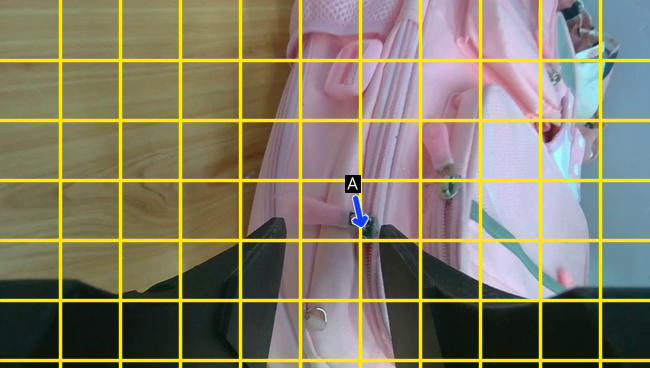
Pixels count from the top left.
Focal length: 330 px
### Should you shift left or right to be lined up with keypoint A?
My answer: right.

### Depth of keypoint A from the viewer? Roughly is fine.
15 centimetres, roughly.

